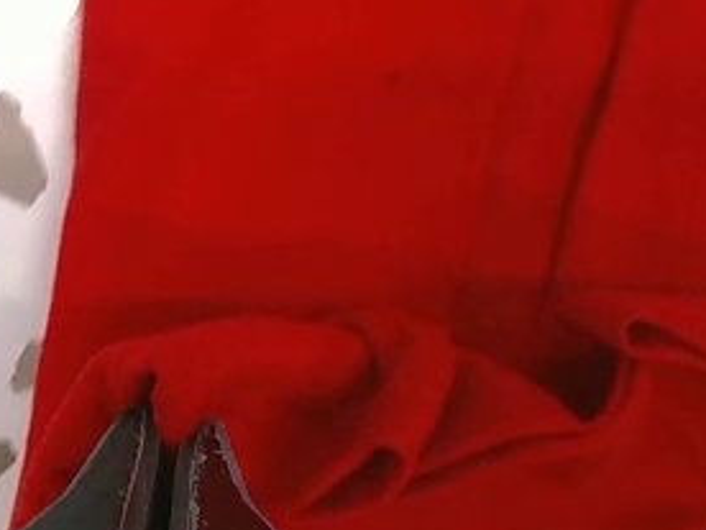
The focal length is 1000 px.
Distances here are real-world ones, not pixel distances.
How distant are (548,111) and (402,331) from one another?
0.196 ft

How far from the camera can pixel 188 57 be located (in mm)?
183

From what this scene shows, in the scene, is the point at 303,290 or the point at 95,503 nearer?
the point at 95,503

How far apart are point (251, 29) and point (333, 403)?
7.1 centimetres

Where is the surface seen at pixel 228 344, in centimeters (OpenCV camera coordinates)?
(-2.0, 1.2, 15.5)

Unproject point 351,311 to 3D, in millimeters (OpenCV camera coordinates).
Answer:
(-1, 9, 200)

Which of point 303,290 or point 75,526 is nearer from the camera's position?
point 75,526

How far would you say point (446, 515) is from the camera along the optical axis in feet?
0.649

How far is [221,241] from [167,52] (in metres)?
0.037

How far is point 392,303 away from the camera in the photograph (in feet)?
0.679

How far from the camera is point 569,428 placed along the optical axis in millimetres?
195

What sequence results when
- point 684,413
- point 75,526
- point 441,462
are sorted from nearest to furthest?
point 75,526 < point 441,462 < point 684,413

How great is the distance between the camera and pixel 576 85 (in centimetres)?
21.5

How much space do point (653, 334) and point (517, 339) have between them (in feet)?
0.095

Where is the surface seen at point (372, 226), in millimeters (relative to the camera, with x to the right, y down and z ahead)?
(3, -8, 202)

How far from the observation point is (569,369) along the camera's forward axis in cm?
21.9

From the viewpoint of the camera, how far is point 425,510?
195mm

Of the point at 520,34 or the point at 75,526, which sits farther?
the point at 520,34

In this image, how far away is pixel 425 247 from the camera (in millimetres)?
207

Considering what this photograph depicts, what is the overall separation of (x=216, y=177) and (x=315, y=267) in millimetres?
27

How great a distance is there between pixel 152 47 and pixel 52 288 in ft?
0.161

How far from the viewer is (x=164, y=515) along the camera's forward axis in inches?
4.02

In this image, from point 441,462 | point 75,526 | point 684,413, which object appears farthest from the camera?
point 684,413
